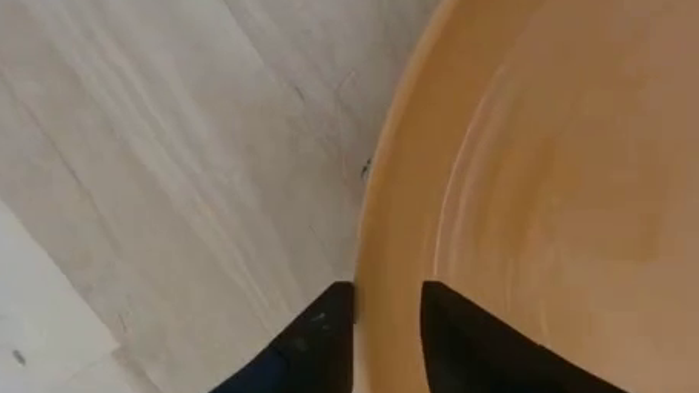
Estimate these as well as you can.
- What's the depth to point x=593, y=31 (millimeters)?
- 123 millimeters.
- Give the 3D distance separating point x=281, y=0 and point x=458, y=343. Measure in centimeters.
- 10.2 centimeters.
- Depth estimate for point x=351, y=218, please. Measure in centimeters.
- 14.8 centimeters.
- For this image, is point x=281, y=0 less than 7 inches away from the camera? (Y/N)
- Y.
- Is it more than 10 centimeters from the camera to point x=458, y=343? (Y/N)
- N.
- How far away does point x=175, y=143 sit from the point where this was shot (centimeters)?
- 14.9 centimeters.
